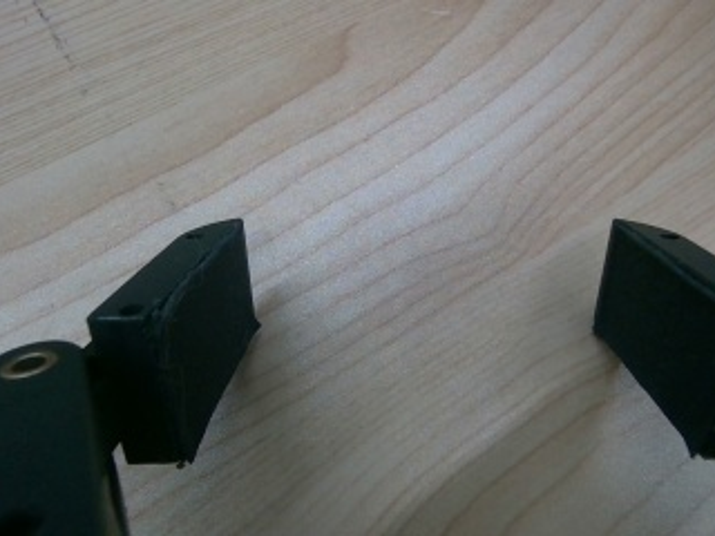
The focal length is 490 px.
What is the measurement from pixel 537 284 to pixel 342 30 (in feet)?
0.303

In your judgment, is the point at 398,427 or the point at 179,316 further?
the point at 398,427

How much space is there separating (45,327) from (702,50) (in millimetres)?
185

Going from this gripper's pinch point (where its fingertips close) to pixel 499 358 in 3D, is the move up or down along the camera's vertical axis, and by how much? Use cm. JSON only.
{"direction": "down", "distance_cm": 2.4}

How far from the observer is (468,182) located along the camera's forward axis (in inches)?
4.64

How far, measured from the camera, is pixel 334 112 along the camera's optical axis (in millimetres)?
129

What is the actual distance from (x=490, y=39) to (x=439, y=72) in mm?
20

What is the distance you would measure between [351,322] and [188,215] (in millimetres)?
47

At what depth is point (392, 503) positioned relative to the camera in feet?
0.295

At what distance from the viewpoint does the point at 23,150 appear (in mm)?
128

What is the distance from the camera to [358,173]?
0.121m

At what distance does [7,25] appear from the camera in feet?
0.483

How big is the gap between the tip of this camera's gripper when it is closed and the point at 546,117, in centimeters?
5.4

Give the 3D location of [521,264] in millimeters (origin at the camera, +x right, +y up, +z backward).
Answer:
(38, 1, -108)

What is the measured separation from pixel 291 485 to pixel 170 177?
3.06 inches

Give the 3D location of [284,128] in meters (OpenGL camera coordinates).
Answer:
(-0.018, 0.036, -0.128)

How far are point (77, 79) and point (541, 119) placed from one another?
126mm

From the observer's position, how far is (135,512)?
93mm

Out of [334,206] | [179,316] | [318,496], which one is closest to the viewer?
[179,316]

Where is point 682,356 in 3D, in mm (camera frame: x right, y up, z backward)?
(50, -14, -71)

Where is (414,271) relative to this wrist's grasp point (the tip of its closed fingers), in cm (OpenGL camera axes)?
(-0.1, -0.5, -0.2)

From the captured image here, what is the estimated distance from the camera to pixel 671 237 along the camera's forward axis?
0.082 metres

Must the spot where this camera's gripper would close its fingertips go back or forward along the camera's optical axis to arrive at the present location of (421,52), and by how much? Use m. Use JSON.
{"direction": "forward", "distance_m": 0.029}

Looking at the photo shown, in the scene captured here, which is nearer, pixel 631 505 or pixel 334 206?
pixel 631 505

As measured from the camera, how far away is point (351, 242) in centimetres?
11.3

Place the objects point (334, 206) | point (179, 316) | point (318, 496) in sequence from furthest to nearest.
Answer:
1. point (334, 206)
2. point (318, 496)
3. point (179, 316)
